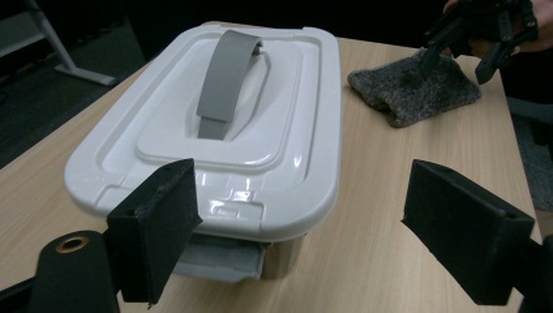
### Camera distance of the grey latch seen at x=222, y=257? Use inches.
about 6.2 inches

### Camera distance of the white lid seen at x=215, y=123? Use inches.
about 7.3 inches

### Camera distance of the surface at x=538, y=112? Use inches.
about 51.8 inches

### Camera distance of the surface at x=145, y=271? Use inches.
about 2.6 inches

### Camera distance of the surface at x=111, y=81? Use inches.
about 67.3 inches

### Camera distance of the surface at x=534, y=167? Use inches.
about 46.4 inches

